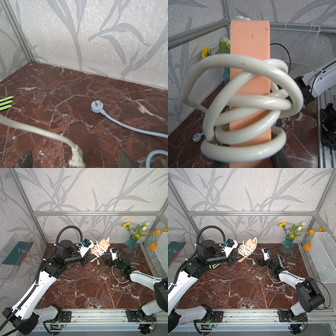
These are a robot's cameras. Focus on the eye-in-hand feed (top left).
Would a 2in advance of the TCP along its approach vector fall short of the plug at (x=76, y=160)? Yes
